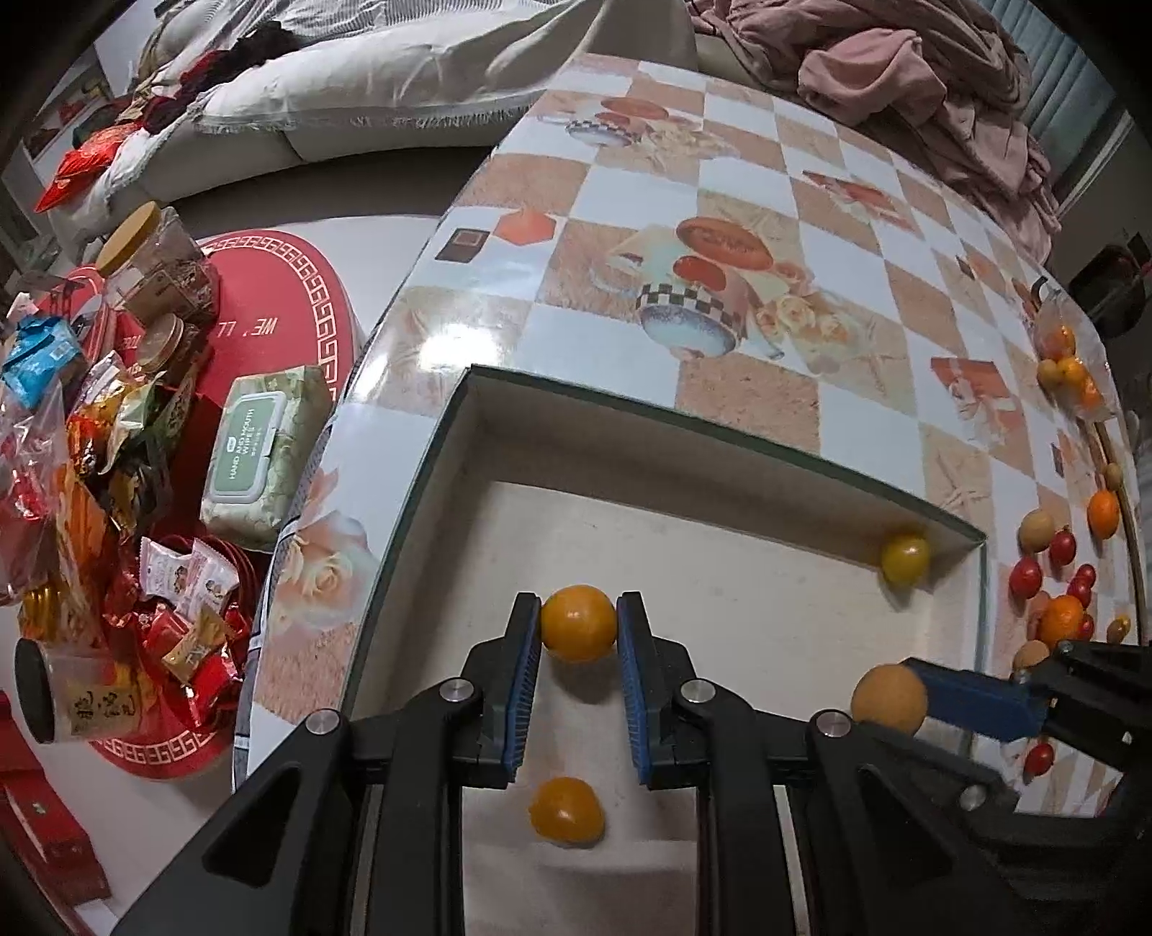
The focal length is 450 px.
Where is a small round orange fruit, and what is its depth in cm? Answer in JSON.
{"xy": [578, 623], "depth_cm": 11.4}
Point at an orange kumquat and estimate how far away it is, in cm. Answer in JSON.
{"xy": [566, 811], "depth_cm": 10.1}
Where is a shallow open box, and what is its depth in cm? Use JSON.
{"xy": [721, 433], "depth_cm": 12.9}
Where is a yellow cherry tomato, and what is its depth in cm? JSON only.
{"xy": [906, 556], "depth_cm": 13.5}
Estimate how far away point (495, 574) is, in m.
0.141
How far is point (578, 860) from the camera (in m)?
0.109
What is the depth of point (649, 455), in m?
0.149
